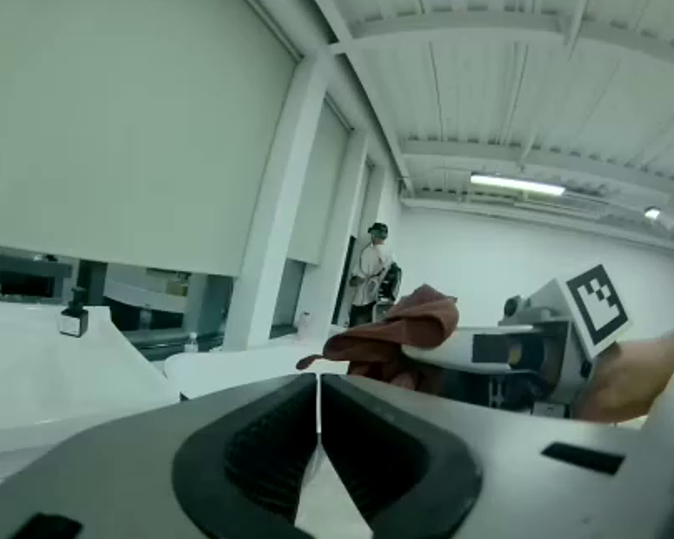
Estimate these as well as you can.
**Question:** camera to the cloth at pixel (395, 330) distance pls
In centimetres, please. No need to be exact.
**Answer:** 18 cm

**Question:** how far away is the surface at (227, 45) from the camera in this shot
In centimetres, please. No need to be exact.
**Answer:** 91 cm

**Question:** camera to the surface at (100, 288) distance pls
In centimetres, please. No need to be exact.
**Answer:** 76 cm

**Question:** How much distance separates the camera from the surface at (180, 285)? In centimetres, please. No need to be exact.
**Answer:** 149 cm

